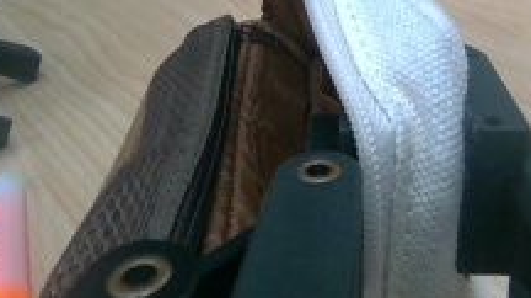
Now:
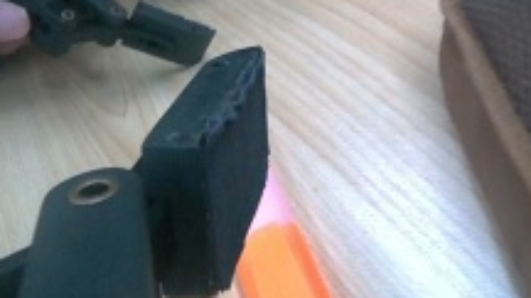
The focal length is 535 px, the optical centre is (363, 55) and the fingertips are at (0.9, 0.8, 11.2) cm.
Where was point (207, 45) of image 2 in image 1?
[8, 132]
